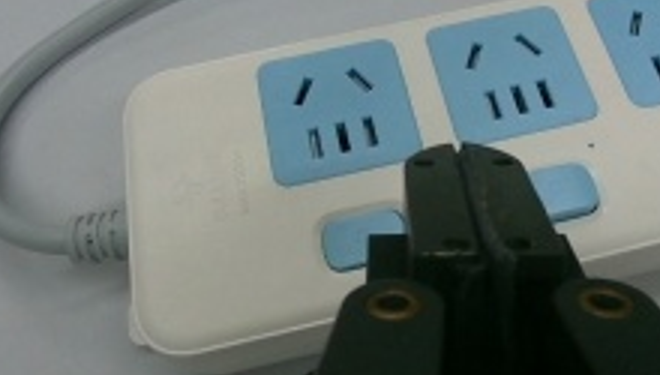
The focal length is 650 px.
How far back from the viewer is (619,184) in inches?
5.42

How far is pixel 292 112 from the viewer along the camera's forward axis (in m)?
0.155

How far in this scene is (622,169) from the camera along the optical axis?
139mm

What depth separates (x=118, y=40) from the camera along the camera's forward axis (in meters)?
0.207

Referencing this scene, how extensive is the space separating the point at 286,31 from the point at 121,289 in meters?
0.088

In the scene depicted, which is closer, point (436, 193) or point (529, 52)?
point (436, 193)

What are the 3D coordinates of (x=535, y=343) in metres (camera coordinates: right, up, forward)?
(0.024, -0.019, 0.076)

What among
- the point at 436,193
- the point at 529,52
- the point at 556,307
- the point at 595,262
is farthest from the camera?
the point at 529,52

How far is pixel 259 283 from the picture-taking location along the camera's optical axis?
0.457ft

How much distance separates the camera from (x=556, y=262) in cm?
7.6

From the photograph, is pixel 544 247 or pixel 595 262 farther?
pixel 595 262

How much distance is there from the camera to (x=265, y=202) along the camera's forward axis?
0.480 feet

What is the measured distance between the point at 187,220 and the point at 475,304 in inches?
3.31

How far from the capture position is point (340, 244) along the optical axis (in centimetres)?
14.0

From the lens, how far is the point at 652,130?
0.464 ft

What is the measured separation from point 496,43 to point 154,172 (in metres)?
0.086

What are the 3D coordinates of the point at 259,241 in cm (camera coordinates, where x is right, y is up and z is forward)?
(-1.5, -1.1, 14.3)

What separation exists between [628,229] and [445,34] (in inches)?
2.51

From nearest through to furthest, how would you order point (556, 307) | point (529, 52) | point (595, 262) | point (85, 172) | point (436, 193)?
point (556, 307), point (436, 193), point (595, 262), point (529, 52), point (85, 172)

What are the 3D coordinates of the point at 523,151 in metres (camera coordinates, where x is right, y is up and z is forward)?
(0.044, 0.008, 0.143)

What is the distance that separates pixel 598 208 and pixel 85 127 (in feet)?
0.467

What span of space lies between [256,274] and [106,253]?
41 mm
